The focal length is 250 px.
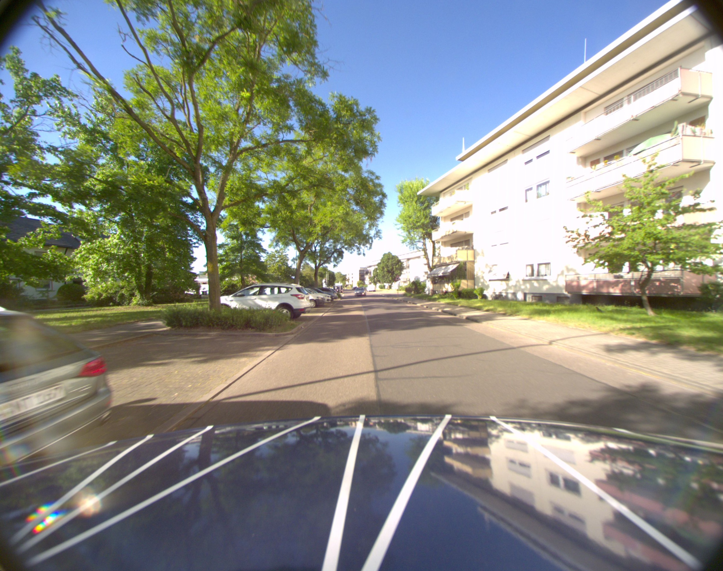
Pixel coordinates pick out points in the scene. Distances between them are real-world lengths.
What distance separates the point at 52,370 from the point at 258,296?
913cm

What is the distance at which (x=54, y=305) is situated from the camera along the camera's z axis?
22.8 m

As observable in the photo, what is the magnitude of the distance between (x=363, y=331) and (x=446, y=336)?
287 centimetres

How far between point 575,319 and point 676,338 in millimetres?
2944

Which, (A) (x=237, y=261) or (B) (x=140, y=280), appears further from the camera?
(A) (x=237, y=261)

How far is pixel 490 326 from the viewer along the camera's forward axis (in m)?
9.80

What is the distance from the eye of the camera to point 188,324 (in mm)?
8267

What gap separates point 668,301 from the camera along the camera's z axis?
1216cm

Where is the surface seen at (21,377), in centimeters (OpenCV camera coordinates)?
(-262, 68, 195)

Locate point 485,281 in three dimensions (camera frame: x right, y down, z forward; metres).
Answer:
(10.83, -0.61, 22.47)

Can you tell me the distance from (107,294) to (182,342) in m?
21.5

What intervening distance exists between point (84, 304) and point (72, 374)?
1355 inches

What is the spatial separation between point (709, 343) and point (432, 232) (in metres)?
24.8

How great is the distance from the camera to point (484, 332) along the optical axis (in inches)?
354

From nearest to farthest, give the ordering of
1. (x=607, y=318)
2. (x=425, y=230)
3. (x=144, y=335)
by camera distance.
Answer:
(x=144, y=335) → (x=607, y=318) → (x=425, y=230)

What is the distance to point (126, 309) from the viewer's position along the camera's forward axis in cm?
1835

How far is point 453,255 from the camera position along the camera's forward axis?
23.8 meters

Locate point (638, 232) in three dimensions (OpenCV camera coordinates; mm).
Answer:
(9764, -1994, 9012)

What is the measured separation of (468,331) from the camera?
9026mm

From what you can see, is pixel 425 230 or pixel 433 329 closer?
pixel 433 329

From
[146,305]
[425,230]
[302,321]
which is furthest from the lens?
[425,230]

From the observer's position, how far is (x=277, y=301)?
1099 centimetres

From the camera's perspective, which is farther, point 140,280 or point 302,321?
point 140,280
